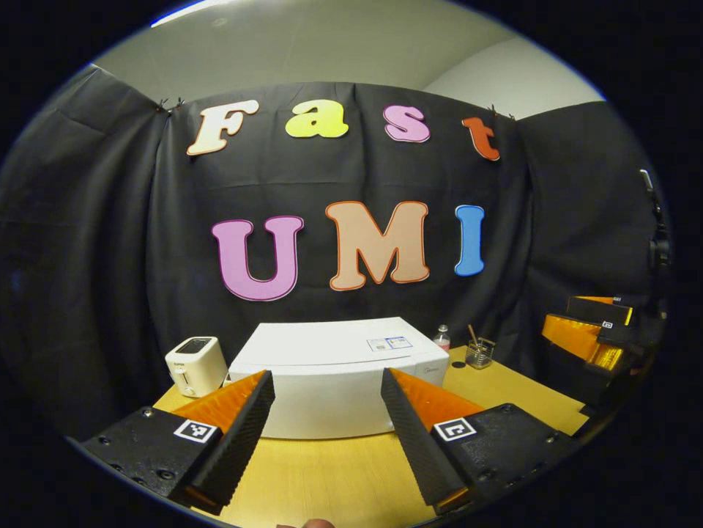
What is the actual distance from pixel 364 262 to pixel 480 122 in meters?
0.936

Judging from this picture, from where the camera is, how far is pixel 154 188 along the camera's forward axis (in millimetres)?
601

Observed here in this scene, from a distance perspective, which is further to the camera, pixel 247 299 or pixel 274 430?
pixel 247 299

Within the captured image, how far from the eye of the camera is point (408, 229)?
0.766 metres

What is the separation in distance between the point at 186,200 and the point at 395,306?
2.826 ft

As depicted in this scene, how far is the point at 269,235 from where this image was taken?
28.02 inches

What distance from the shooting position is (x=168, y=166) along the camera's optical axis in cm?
61.4

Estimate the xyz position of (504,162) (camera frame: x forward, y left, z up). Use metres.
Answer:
(0.802, -0.715, 0.520)

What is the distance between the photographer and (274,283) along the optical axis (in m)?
0.725

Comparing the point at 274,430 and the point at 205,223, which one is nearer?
the point at 274,430

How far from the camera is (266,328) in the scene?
545 mm

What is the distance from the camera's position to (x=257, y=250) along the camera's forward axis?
0.711 metres

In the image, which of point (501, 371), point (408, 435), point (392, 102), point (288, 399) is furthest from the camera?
point (392, 102)

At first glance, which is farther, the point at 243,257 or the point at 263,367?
the point at 243,257

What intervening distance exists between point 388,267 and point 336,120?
2.095 ft

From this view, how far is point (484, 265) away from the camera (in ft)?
2.722

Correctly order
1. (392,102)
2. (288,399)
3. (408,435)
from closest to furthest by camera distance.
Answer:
(408,435) → (288,399) → (392,102)

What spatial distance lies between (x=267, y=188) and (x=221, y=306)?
0.483 m

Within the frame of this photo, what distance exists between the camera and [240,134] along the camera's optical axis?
66.7 cm

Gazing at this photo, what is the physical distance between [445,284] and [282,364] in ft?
2.179

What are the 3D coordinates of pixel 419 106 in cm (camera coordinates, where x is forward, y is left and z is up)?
(75.4, -31.6, 75.5)

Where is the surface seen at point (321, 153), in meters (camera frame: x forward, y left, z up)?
(0.714, 0.094, 0.428)

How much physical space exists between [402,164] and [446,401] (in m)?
0.826
